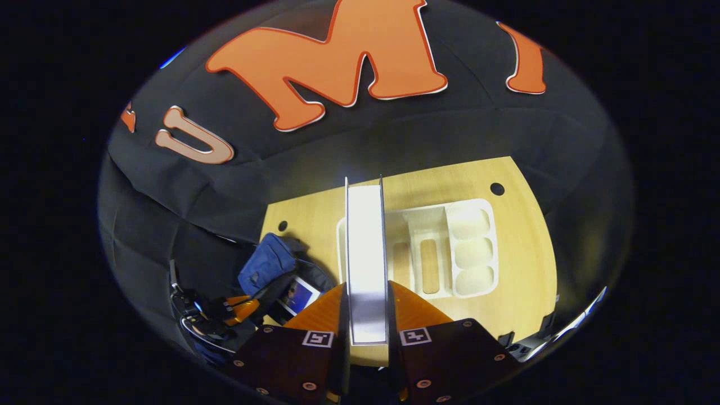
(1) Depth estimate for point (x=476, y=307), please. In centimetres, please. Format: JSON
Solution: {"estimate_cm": 35.4}
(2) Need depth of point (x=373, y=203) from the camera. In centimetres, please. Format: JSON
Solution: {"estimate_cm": 14.1}
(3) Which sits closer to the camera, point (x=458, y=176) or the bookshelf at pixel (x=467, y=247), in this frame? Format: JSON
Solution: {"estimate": "bookshelf at pixel (x=467, y=247)"}
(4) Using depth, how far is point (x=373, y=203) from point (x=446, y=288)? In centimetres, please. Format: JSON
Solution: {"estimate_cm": 43.6}
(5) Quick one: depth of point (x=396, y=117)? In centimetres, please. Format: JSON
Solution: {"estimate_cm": 34.6}
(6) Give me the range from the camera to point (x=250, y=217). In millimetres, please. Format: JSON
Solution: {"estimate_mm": 804}
